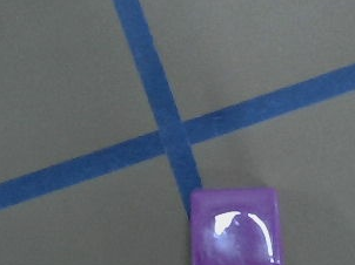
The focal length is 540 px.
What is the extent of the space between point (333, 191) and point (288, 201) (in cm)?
1.8

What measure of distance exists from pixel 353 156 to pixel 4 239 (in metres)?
0.144

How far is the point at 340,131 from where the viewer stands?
213 mm

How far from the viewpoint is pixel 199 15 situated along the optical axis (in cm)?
22.0

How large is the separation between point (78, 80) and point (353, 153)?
0.375 ft

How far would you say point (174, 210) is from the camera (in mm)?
217

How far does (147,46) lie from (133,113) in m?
0.028

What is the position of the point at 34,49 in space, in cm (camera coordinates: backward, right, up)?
(-22.5, -5.8, 3.4)

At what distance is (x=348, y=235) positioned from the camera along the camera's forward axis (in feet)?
0.694

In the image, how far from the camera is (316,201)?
0.699 ft

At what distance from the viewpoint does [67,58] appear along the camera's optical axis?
0.224 meters

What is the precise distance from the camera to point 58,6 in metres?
0.225

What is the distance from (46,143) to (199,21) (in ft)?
0.260

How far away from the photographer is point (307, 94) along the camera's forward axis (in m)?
0.215

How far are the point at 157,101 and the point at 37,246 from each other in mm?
76

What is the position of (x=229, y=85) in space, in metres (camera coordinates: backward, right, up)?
(-0.218, 0.021, 0.019)

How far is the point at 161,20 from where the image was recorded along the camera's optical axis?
22.2 cm

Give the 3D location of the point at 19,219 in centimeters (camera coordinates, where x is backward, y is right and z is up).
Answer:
(-22.3, -6.4, -3.6)
